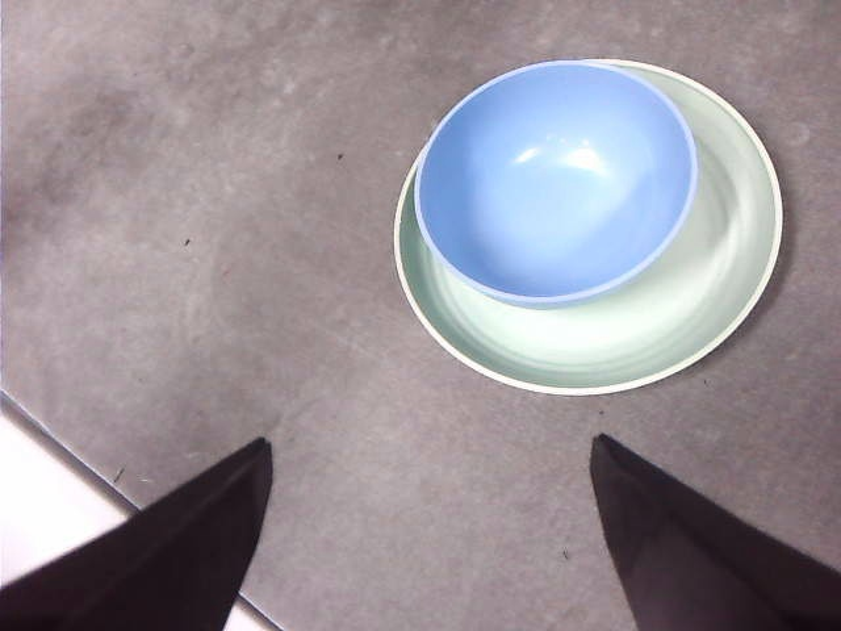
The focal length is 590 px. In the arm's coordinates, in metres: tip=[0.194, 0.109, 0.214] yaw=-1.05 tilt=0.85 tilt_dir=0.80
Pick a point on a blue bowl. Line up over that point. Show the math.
Blue bowl: pixel (559, 174)
Where the gripper would land: (547, 534)
Offset right in the image ~ 0.023 m
Offset up in the image ~ 0.205 m
Image right, in the arm's axes = (cos(yaw), sin(yaw)) = (cos(-1.05), sin(-1.05)) = (0.498, -0.867)
Image up, in the arm's axes = (-sin(yaw), cos(yaw)) = (0.867, 0.498)
Move = offset right * image right + offset up * image up = 0.023 * (0.498, -0.867) + 0.205 * (0.867, 0.498) = (0.189, 0.082) m
Goal = tip + move = (0.194, 0.109) + (0.189, 0.082) = (0.383, 0.191) m
Length of the move = sqrt(0.189**2 + 0.082**2) = 0.206 m
Lined up to begin with (within 0.02 m)? 0.206 >= 0.02, so no
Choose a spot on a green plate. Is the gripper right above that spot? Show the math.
Green plate: pixel (628, 338)
Where the gripper would land: (547, 534)
Offset right in the image ~ 0.050 m
Offset up in the image ~ 0.096 m
Image right, in the arm's axes = (cos(yaw), sin(yaw)) = (cos(-1.05), sin(-1.05)) = (0.498, -0.867)
Image up, in the arm's axes = (-sin(yaw), cos(yaw)) = (0.867, 0.498)
Move = offset right * image right + offset up * image up = 0.050 * (0.498, -0.867) + 0.096 * (0.867, 0.498) = (0.108, 0.004) m
Goal = tip + move = (0.194, 0.109) + (0.108, 0.004) = (0.302, 0.113) m
Length of the move = sqrt(0.108**2 + 0.004**2) = 0.108 m
Lined up (within 0.02 m)? 0.108 >= 0.02, so no
